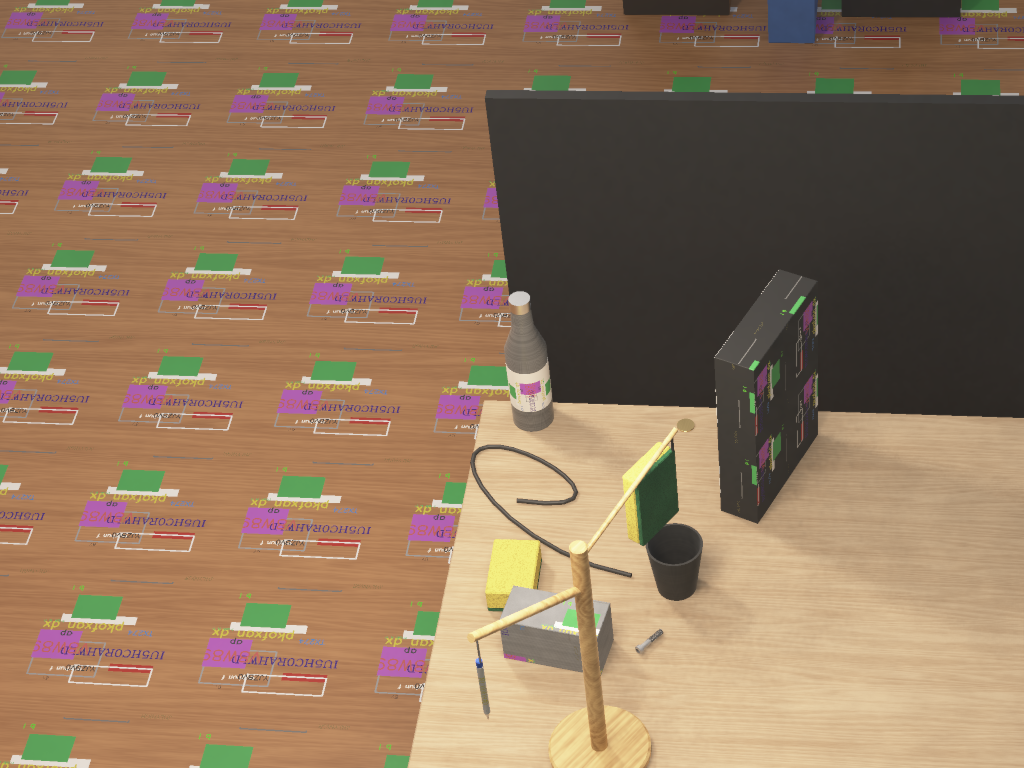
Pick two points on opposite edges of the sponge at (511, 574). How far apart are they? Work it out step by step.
Actual size ≈ 6.8 cm
Opposite edges: (489, 571), (538, 579)
Apparent size = √((538 - 489)² + (579 - 571)²) = 50 px
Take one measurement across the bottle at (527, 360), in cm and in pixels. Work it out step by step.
Actual size ≈ 5.7 cm
Opposite edges: (506, 363), (547, 359)
Apparent size = √((547 - 506)² + (363 - 359)²) = 41 px
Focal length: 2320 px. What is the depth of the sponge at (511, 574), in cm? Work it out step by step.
Distance = focal length · actual size / apparent size = 2320 · 6.8 / 50 = 315.5 cm
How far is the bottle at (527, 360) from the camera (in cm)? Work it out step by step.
Distance = focal length · actual size / apparent size = 2320 · 5.7 / 41 = 322.5 cm
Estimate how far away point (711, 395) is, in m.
3.728
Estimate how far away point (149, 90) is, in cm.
521.5
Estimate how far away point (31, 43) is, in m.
5.391
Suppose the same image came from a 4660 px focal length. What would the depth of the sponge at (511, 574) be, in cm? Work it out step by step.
Distance = focal length · actual size / apparent size = 4660 · 6.8 / 50 = 633.8 cm
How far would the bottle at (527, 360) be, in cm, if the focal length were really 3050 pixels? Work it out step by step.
Distance = focal length · actual size / apparent size = 3050 · 5.7 / 41 = 424.0 cm
